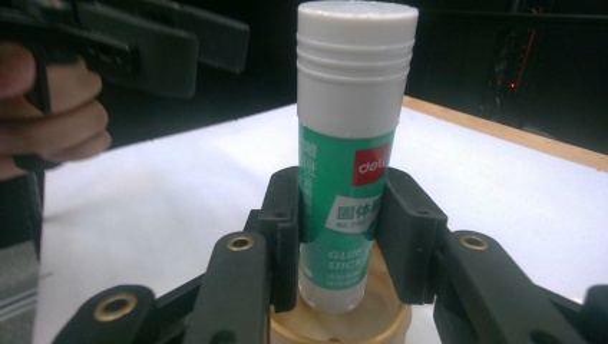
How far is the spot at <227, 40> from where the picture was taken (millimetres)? 168
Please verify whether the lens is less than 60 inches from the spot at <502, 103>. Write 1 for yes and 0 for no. 0
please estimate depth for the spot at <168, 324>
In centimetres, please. 6.0
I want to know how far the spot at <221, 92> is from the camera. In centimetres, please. 104.3
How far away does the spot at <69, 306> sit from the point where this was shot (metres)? 0.210
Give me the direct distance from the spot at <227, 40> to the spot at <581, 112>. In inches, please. 79.3
